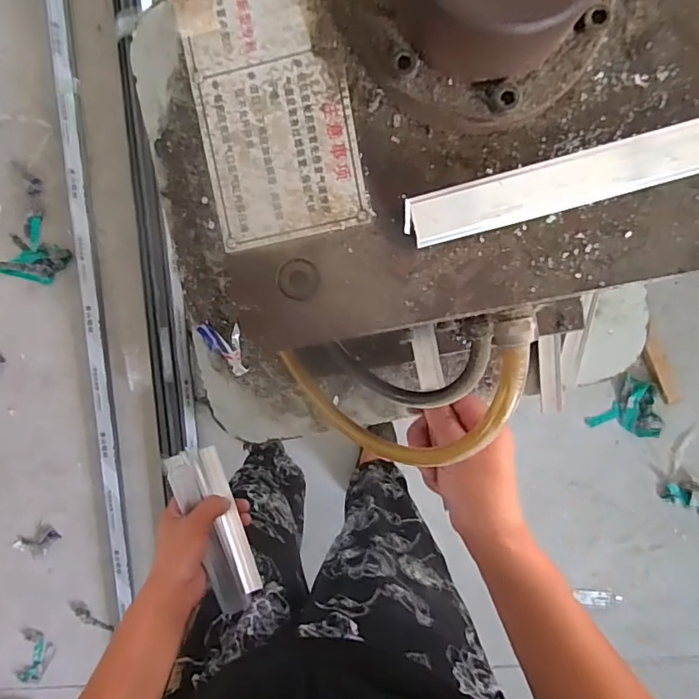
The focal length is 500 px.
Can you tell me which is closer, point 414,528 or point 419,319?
point 419,319

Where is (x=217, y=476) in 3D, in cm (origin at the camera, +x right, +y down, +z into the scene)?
(-14.9, 14.2, 52.3)

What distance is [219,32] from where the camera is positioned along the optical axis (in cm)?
19.8

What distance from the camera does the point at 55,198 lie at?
126.3cm

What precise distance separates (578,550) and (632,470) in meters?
0.264

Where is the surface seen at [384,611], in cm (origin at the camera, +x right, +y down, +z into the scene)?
(3.2, 27.0, 49.3)

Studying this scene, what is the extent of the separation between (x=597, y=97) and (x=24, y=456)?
158.3cm

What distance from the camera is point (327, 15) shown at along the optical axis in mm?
200

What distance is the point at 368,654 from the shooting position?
42.1cm

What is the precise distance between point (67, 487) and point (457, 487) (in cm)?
135.5

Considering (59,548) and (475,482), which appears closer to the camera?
(475,482)

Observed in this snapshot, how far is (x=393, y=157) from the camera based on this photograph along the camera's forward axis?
0.204 m

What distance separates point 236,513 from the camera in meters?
0.518

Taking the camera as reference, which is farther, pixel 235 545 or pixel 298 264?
pixel 235 545

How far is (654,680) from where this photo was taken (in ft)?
4.655

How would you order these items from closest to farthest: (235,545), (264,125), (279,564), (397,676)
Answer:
(264,125) → (397,676) → (235,545) → (279,564)

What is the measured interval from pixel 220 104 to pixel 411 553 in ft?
2.041

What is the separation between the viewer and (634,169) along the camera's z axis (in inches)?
8.04

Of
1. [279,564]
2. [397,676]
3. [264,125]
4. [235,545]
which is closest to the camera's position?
[264,125]

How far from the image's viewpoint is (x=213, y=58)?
0.200m

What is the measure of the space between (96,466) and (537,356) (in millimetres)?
1272

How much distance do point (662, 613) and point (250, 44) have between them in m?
1.745

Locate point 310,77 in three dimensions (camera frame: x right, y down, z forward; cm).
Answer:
(-1.7, -10.4, 20.1)
